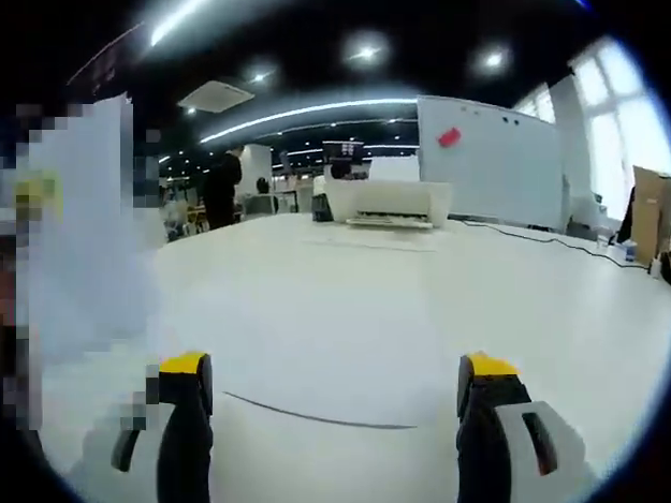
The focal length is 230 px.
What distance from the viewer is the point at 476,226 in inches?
29.31

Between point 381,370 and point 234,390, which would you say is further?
point 381,370

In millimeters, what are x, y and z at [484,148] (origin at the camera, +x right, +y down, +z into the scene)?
(704, -493, 814)

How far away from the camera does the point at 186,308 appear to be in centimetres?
21.5

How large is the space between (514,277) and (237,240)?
621mm

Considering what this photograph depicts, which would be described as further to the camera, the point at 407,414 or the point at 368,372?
the point at 368,372

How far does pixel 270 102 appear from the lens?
10.978ft

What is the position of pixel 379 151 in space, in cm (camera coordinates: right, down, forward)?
(104.1, -237.3, 492.0)

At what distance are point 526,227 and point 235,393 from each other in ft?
4.178

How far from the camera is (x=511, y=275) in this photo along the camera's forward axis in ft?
0.924

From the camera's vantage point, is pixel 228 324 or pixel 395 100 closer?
pixel 228 324

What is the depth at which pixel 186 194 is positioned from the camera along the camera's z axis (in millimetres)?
4432

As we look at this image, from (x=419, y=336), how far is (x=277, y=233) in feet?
1.770

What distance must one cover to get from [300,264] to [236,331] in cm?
19.3

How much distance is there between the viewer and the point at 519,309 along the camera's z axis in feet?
0.615

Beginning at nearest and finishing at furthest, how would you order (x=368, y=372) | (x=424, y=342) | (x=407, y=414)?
(x=407, y=414)
(x=368, y=372)
(x=424, y=342)

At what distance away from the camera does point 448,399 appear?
0.340 ft

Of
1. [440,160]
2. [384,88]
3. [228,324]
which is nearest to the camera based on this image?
[228,324]

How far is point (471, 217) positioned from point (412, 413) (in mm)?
1050

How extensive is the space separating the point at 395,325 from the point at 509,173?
1.091 m

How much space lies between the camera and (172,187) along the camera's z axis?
4303 millimetres

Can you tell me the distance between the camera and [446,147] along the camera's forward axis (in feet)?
2.871

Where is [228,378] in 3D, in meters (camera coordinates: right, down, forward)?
(-0.074, 0.087, 0.125)
